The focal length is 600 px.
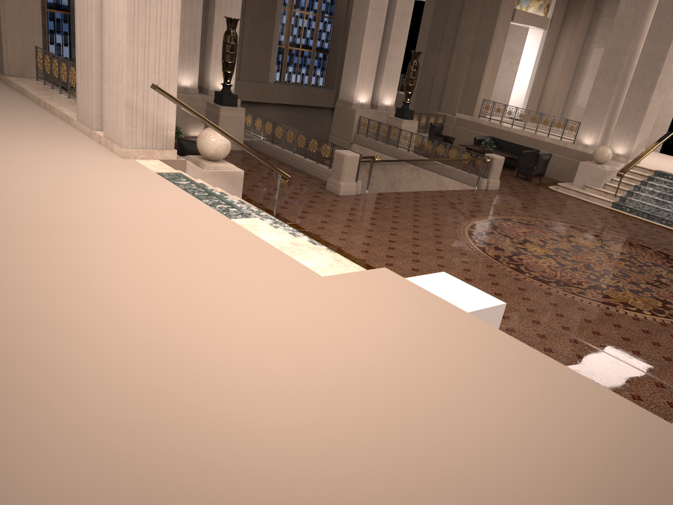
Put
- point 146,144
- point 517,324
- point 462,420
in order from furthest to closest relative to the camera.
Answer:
point 146,144
point 517,324
point 462,420

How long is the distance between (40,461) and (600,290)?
8.60 m

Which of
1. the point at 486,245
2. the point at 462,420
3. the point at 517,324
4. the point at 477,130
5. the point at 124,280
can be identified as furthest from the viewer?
the point at 477,130

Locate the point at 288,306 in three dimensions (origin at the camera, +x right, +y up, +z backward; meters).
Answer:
(-0.36, -0.41, -4.55)

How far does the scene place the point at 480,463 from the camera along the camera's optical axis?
3074 millimetres

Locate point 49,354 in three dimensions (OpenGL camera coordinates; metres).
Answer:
(-1.63, -0.58, -3.40)

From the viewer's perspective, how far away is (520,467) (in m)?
3.10

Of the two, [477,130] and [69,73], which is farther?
[477,130]

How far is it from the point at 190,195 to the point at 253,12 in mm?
17898

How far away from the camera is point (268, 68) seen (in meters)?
24.0

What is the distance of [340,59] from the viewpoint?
26008 millimetres

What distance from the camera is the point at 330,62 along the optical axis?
26367mm

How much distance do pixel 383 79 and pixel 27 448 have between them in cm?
1761

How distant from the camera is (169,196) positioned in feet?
22.1

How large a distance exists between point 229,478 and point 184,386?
0.79 metres

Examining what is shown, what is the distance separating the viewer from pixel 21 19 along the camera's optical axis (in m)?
11.8

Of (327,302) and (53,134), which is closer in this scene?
(327,302)

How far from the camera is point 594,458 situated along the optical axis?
3.28 m

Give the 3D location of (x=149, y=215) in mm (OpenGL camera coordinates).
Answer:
(-1834, 352, -5997)

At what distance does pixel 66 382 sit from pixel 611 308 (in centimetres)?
766

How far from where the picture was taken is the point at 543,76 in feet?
78.8

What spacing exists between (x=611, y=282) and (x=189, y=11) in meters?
10.9

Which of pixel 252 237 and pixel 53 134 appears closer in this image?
pixel 252 237
